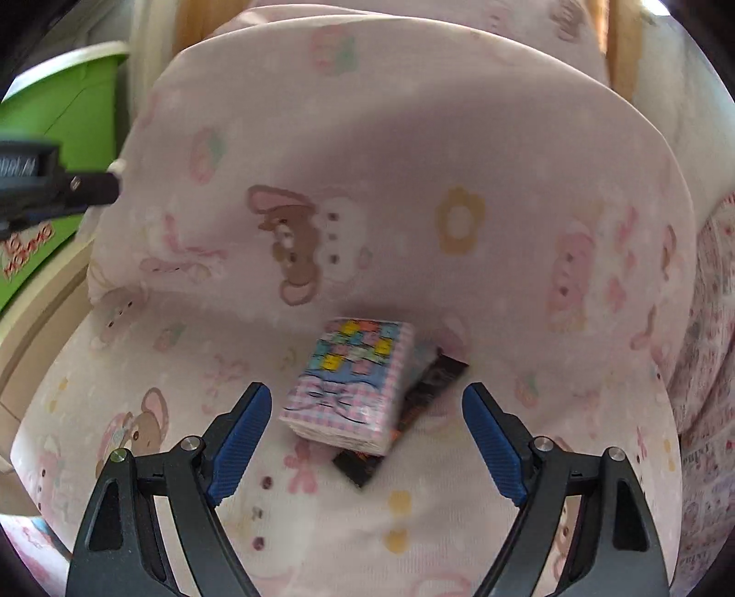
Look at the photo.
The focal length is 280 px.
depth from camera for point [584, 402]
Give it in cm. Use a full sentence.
Relative to the camera, point [584, 402] sits at a depth of 16.1 centimeters.
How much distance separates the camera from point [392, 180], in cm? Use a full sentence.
Point [392, 180] is at a depth of 12.2 centimeters.
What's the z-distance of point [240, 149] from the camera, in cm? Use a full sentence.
From the viewpoint of this photo, point [240, 149] is 11.0 centimeters away.
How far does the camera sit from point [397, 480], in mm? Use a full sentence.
From where the picture was taken, point [397, 480] is about 125 millimeters away.
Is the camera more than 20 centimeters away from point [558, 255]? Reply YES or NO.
NO
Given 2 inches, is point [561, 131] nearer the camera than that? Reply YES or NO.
NO
